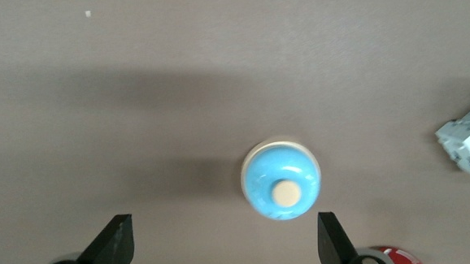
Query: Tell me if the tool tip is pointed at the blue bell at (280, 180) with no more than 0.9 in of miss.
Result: No.
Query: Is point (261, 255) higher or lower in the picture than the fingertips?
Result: Point (261, 255) is lower in the picture.
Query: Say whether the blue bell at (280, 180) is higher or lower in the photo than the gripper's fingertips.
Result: In the photo, the blue bell at (280, 180) appears higher than the gripper's fingertips.
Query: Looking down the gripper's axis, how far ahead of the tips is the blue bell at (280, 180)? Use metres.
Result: 0.065 m or so.
